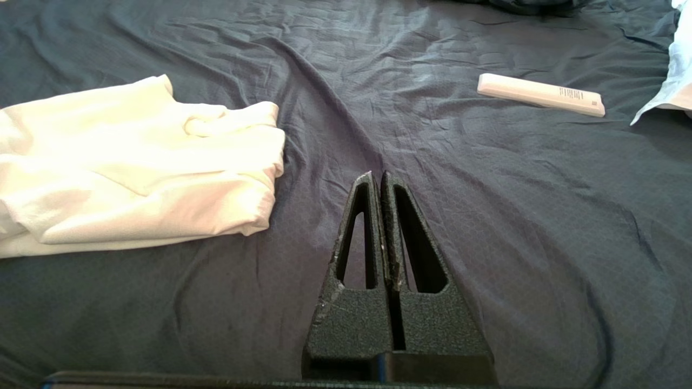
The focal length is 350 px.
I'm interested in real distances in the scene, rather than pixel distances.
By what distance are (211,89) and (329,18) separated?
1.321 ft

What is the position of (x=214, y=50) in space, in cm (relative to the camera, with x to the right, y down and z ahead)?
(-25.2, -27.6, 65.3)

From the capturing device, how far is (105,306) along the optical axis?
1.032ft

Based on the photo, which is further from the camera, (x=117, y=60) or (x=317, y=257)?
(x=117, y=60)

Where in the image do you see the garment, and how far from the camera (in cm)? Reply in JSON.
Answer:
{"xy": [141, 161], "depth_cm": 36.9}

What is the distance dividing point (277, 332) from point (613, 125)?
53.7 centimetres

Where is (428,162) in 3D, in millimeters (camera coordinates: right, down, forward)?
(100, -41, 431)

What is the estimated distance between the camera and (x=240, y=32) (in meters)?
0.73

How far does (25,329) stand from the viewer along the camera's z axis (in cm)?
30.6

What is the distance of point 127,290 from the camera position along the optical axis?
32.1cm

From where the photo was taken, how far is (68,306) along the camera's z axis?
0.31 metres

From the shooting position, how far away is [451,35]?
0.78 meters

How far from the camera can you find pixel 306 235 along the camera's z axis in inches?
13.85

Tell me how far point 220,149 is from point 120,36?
482 mm

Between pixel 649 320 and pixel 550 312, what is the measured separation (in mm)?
81

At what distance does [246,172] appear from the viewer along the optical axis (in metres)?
0.36

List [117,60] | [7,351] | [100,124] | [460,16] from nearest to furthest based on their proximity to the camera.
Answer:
1. [7,351]
2. [100,124]
3. [117,60]
4. [460,16]

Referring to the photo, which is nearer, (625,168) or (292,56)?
(625,168)
